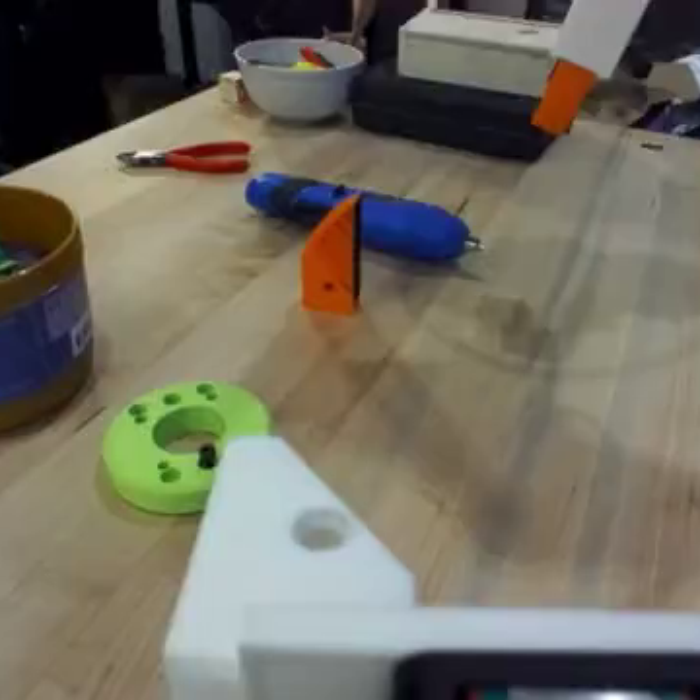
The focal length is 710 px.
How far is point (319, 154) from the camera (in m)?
0.779
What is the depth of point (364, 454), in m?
0.404
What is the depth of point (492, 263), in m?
0.598
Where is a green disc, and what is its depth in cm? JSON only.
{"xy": [162, 479], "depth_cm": 36.0}
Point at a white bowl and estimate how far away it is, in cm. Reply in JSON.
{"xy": [300, 96], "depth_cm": 80.8}
